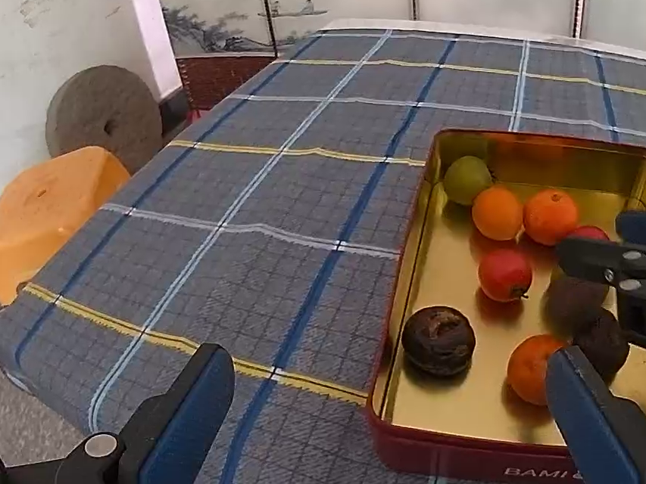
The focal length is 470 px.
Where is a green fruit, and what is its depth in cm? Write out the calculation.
Location: (467, 177)
Endpoints: (448, 197), (484, 162)
Size in pixels = √((484 − 448)² + (197 − 162)²) = 50 px
Physical size ≈ 3.7 cm
Depth = focal length × physical size ÷ size in pixels = 470 × 3.7 ÷ 50 = 34.8 cm
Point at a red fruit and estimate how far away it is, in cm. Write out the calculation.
Location: (505, 272)
Endpoints: (505, 247), (505, 301)
Size in pixels = 301 − 247 = 54 px
Physical size ≈ 3.2 cm
Depth = focal length × physical size ÷ size in pixels = 470 × 3.2 ÷ 54 = 27.9 cm
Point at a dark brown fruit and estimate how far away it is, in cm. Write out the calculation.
Location: (438, 337)
Endpoints: (438, 306), (438, 376)
Size in pixels = 376 − 306 = 70 px
Physical size ≈ 3.7 cm
Depth = focal length × physical size ÷ size in pixels = 470 × 3.7 ÷ 70 = 24.8 cm
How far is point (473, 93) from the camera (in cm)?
49.9
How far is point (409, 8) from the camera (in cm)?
122.3
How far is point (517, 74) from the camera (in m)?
0.531
